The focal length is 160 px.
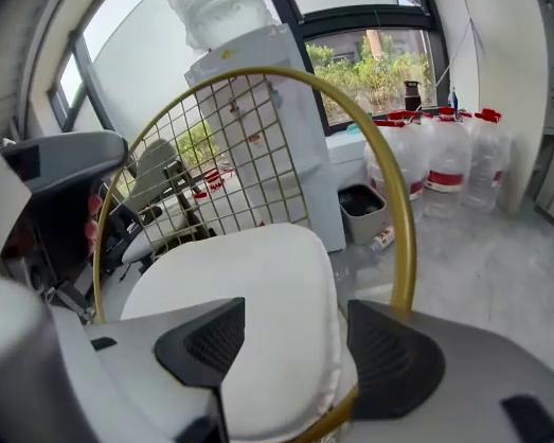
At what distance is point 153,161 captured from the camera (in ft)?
2.45

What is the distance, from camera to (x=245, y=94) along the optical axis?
1.120 ft

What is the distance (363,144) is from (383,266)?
0.60 metres

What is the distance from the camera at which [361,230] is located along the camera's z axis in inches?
24.34

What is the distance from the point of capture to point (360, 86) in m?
0.80

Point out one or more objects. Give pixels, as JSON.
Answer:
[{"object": "cushion", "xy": [256, 307]}]

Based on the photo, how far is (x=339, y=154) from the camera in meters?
0.74

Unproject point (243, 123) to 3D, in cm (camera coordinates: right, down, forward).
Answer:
(-9.9, -27.5, 40.5)

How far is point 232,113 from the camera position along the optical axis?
38.0cm

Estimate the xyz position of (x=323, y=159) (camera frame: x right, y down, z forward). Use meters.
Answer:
(0.137, -0.185, 0.441)

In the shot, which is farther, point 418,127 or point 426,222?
point 426,222

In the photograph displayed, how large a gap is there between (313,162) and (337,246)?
40.4 centimetres

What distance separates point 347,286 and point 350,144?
66.9 centimetres

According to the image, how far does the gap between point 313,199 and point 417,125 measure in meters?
0.55

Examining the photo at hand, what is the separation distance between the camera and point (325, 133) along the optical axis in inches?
35.83

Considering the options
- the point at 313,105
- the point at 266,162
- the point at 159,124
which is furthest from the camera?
the point at 159,124

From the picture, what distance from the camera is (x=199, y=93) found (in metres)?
0.34

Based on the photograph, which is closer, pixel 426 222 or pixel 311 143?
pixel 311 143
